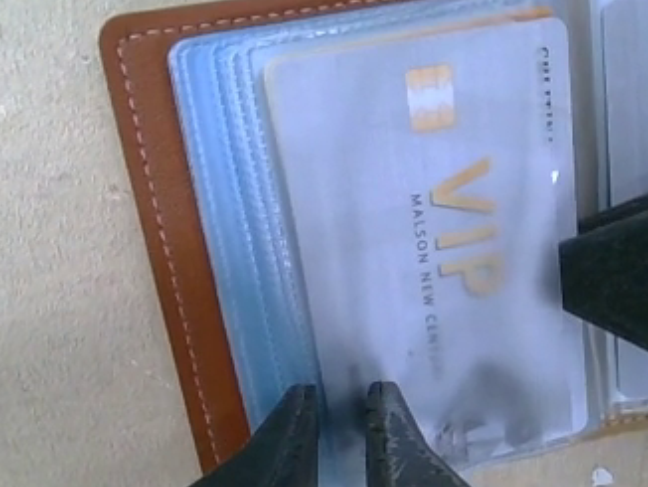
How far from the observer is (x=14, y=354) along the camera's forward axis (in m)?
0.15

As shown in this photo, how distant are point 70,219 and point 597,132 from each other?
0.10 metres

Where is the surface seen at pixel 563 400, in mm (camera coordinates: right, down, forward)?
(50, 32, 156)

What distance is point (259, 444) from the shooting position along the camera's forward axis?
4.25 inches

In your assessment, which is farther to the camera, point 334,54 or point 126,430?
point 126,430

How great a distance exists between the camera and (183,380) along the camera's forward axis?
0.516 ft

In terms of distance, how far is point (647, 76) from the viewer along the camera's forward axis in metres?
0.14

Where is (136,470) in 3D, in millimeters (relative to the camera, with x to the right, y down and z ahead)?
(-39, 47, 161)

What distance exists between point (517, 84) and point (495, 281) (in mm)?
37

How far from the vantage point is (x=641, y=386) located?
16.0cm

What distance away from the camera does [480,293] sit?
0.478ft

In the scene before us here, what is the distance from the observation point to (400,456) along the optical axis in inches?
3.99

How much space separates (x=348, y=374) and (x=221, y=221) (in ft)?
0.12

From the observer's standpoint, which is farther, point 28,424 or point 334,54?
point 28,424

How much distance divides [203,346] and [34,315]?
3.2 cm

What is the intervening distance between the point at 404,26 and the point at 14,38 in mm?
67

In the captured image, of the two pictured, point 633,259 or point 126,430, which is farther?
point 126,430

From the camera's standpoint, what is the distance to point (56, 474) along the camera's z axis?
159 mm

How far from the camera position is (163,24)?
0.460 feet

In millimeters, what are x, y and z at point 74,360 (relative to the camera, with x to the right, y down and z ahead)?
(-48, 23, 154)
